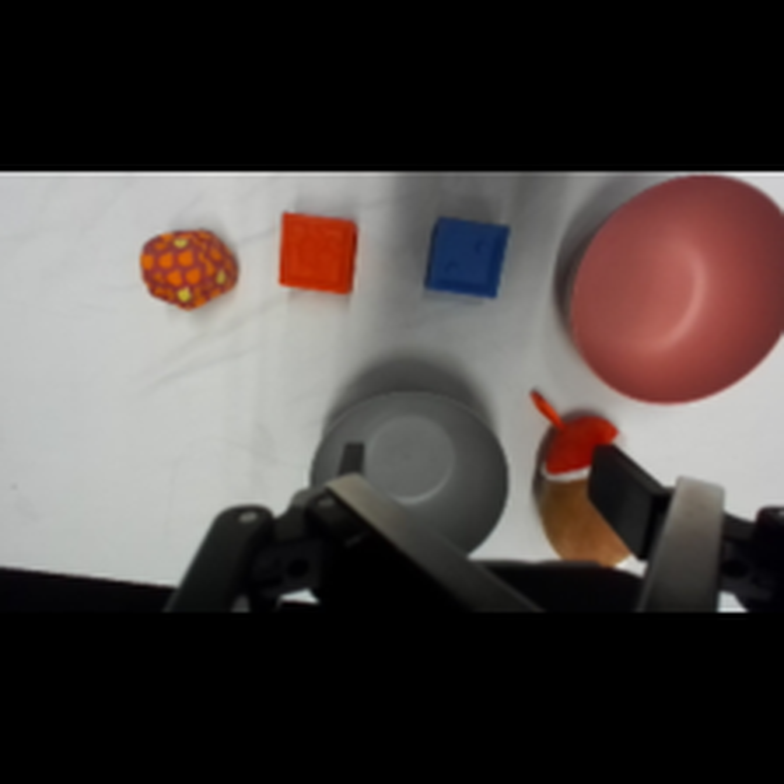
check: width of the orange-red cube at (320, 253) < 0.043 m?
no
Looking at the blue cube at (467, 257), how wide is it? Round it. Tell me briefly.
0.06 m
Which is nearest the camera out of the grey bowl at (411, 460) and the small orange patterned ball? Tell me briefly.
The small orange patterned ball is nearer.
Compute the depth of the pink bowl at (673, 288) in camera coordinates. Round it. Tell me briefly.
That's 0.39 m.
